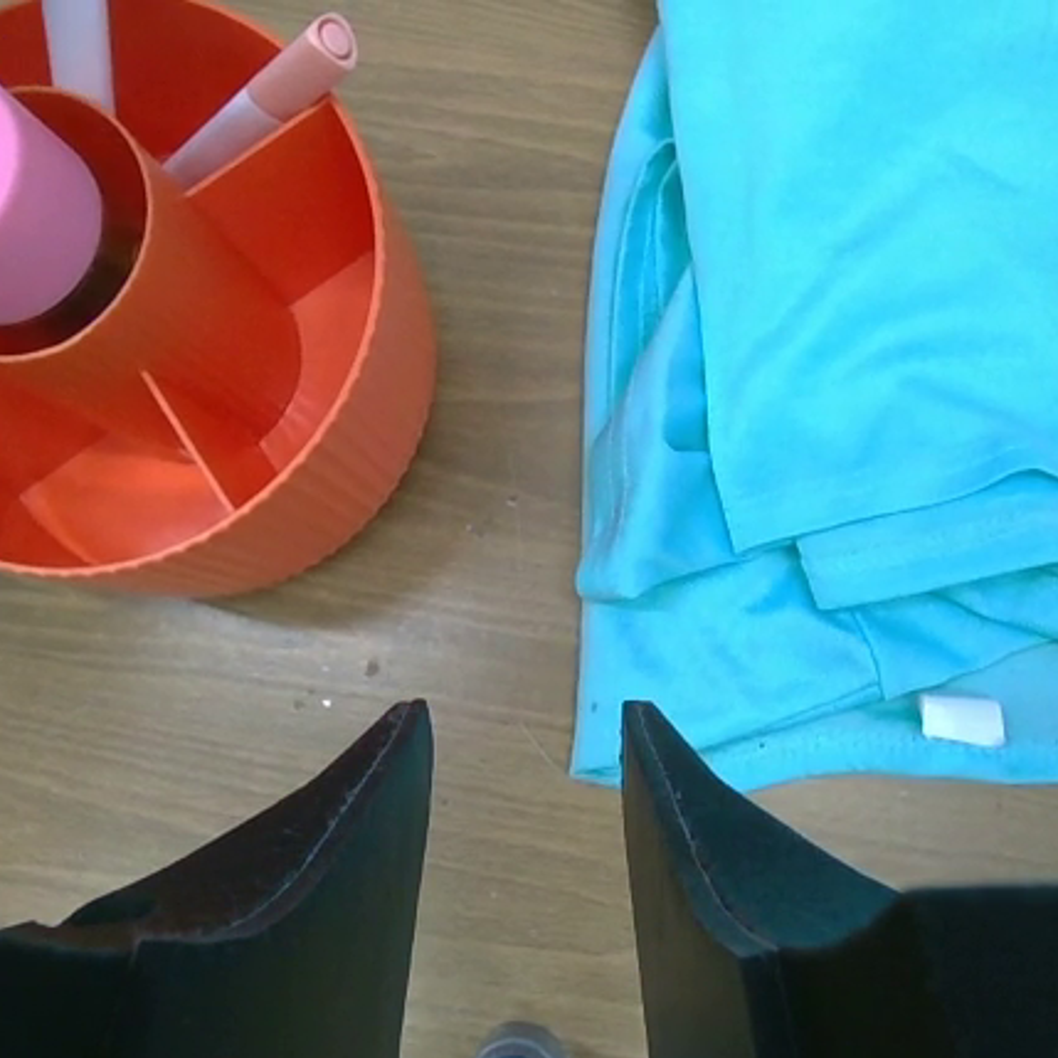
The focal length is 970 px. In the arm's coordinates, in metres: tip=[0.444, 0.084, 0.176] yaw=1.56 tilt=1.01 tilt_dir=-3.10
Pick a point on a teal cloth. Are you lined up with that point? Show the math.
Teal cloth: pixel (950, 297)
Spot straight below the gripper: (582, 730)
Gap right in the picture ≈ 0.115 m
Gap up in the picture ≈ 0.129 m
Picture right, in the arm's axes = (cos(yaw), sin(yaw)) = (cos(1.56), sin(1.56)) = (0.011, 1.000)
Picture up, in the arm's axes = (-sin(yaw), cos(yaw)) = (-1.000, 0.011)
Move = gap right × picture right + gap up × picture up = 0.115 × (0.011, 1.000) + 0.129 × (-1.000, 0.011) = (-0.128, 0.116) m
New position = tip + move = (0.444, 0.084) + (-0.128, 0.116) = (0.316, 0.200) m
Distance to move = √((-0.128)² + 0.116²) = 0.173 m
Lined up (within 0.02 m)? 0.173 ≥ 0.02, so no
